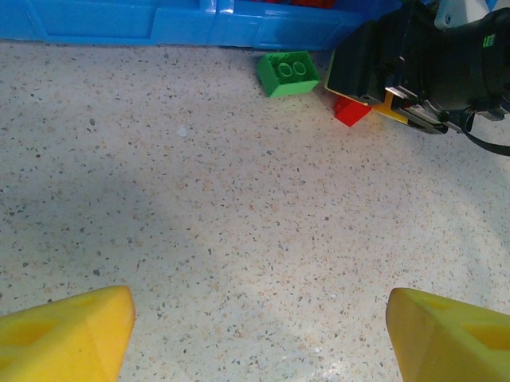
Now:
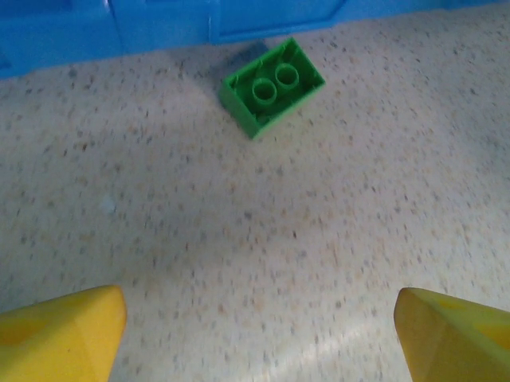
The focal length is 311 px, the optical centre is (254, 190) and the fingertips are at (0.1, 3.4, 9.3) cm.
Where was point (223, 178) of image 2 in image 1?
[253, 128]
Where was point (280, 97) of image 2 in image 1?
[293, 76]
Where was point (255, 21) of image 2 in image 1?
[282, 36]
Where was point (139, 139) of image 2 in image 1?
[203, 98]
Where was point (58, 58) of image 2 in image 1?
[171, 39]
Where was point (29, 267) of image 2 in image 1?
[132, 159]
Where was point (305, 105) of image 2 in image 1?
[304, 96]
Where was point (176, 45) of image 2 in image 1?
[234, 45]
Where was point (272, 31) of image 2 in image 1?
[291, 44]
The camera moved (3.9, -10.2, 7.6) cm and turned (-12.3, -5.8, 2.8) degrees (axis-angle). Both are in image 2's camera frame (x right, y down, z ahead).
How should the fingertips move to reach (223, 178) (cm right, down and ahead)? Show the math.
Match in image 1: (253, 128)
Lens distortion: small
Without the rotation = (253, 128) rotated by (12.3, 5.8, -2.8) degrees = (281, 53)
Disparity in y = 53 − 178 = -125 px
Pixels from centre = 53 − 190 = -137 px
Depth = (focal length × move down − pixels from centre × move ahead) ÷ disparity = (311 × (-10.2) − (-137) × 7.6) ÷ (-125) = (-3172.2 − (-1041.2)) ÷ (-125) = -2131 ÷ (-125) = 17.0 cm
Right of the camera = (x − centre x) × depth ÷ focal length = (223 − 254) × 17.0 ÷ 311 = -1.7 cm
Down from the camera = (y − centre y) × depth ÷ focal length = (178 − 190) × 17.0 ÷ 311 = -0.7 cm
Offset = (right, down, depth) − fingertips = (-1.7, -0.7, 17.0) − (0.1, 3.4, 9.3) = (-1.8, -4.1, 7.7) cm
Would the fingertips close on that exact spot? no
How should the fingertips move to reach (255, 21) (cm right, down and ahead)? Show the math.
Match in image 1: (282, 36)
Lens distortion: small
Without the rotation = (282, 36) rotated by (12.3, 5.8, -2.8) degrees = (310, -64)
Disparity in y = -64 − 21 = -85 px
Pixels from centre = -64 − 190 = -254 px
Depth = (focal length × move down − pixels from centre × move ahead) ÷ disparity = (311 × (-10.2) − (-254) × 7.6) ÷ (-85) = (-3172.2 − (-1930.4)) ÷ (-85) = -1241.8 ÷ (-85) = 14.6 cm
Right of the camera = (x − centre x) × depth ÷ focal length = (255 − 254) × 14.6 ÷ 311 = 0.0 cm
Down from the camera = (y − centre y) × depth ÷ focal length = (21 − 190) × 14.6 ÷ 311 = -7.9 cm
Offset = (right, down, depth) − fingertips = (0.0, -7.9, 14.6) − (0.1, 3.4, 9.3) = (-0.1, -11.3, 5.3) cm
Would the fingertips close on that exact spot? no
